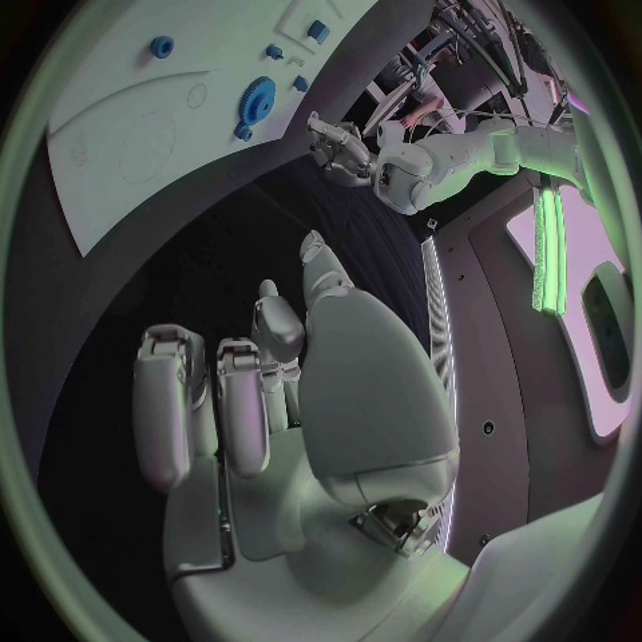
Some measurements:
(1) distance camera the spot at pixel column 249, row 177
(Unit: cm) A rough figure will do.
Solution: approx. 35 centimeters
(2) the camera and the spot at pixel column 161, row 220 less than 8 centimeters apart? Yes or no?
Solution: no
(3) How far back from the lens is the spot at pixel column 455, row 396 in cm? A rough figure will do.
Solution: approx. 126 centimeters
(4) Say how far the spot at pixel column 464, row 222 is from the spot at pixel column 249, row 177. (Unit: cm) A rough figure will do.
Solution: approx. 307 centimeters
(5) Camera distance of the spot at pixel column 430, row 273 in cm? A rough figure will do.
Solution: approx. 220 centimeters
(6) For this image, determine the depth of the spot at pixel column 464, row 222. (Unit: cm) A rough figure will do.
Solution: approx. 202 centimeters
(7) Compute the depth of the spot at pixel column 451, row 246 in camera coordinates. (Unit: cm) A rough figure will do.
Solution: approx. 209 centimeters
